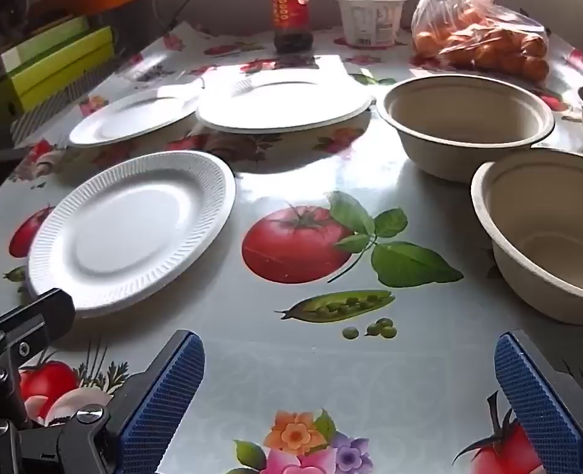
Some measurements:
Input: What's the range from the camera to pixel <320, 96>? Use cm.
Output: Around 38.9 centimeters.
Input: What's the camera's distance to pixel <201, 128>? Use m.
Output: Around 0.375 meters.
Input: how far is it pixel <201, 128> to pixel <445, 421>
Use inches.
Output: Around 13.6 inches.
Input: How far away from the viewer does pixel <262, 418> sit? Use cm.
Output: Around 14.9 centimeters.
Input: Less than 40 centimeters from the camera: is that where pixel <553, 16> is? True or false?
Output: False.
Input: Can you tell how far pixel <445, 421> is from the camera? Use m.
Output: Around 0.133 meters.
